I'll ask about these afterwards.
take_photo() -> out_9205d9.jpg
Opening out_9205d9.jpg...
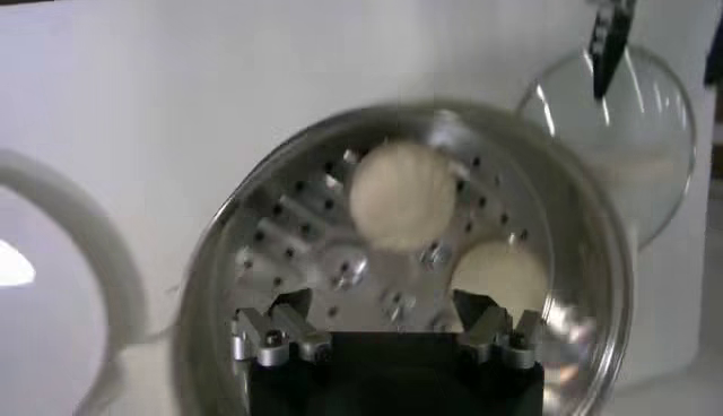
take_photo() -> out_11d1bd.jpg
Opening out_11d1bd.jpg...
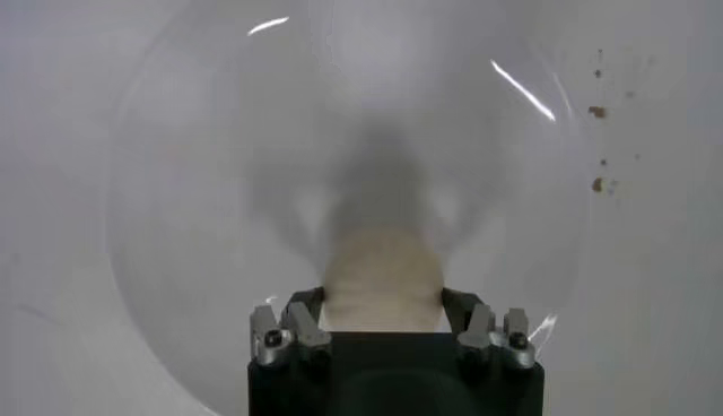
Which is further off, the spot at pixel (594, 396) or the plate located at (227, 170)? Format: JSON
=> {"answer": "spot at pixel (594, 396)"}
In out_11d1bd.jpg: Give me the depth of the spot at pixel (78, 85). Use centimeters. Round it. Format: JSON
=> {"answer_cm": 24}
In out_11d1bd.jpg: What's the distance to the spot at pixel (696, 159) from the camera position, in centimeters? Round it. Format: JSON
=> {"answer_cm": 29}
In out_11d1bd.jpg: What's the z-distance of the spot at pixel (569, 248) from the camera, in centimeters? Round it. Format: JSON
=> {"answer_cm": 27}
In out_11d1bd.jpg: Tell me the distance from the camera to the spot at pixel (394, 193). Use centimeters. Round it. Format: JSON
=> {"answer_cm": 26}
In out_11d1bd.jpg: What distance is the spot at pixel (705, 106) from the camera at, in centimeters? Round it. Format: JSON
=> {"answer_cm": 29}
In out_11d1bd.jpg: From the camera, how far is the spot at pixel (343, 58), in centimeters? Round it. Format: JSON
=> {"answer_cm": 25}
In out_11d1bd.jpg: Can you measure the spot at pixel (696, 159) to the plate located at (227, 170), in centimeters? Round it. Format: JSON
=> {"answer_cm": 36}
